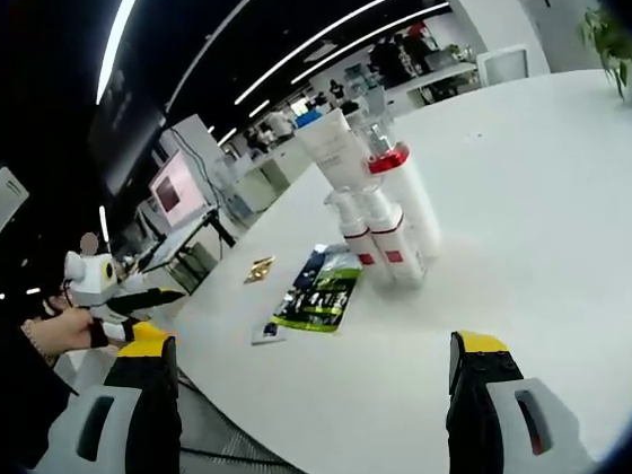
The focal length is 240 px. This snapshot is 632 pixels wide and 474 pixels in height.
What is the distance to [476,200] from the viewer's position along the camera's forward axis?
27.3cm

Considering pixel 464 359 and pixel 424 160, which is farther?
pixel 424 160

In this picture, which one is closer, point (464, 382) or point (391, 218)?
point (464, 382)

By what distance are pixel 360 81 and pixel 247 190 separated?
369.3 cm

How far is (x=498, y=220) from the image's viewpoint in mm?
224

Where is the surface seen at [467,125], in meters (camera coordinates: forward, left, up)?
(0.471, -0.389, 0.281)

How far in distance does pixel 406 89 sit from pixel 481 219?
2.370m

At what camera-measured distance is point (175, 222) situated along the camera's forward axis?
0.880 meters

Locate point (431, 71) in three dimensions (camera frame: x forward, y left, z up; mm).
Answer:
(2551, -1695, 2383)

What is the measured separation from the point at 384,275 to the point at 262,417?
201mm

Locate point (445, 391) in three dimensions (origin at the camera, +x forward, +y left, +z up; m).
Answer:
(0.133, -0.098, -0.117)

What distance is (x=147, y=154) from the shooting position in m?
0.630

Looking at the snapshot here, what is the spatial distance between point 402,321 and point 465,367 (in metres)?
0.151

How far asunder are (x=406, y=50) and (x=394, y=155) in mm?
4421

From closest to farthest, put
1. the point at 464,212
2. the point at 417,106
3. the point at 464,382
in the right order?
the point at 464,382
the point at 464,212
the point at 417,106

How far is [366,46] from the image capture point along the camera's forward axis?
408.8cm

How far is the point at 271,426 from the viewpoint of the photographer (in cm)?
18.1

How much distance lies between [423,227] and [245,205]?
4.055 meters

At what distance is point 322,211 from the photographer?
21.51 inches

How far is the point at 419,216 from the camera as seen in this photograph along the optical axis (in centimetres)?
22.2

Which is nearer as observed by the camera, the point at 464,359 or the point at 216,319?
the point at 464,359

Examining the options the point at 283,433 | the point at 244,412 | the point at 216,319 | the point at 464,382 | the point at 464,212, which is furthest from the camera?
the point at 216,319

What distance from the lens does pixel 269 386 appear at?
0.749ft
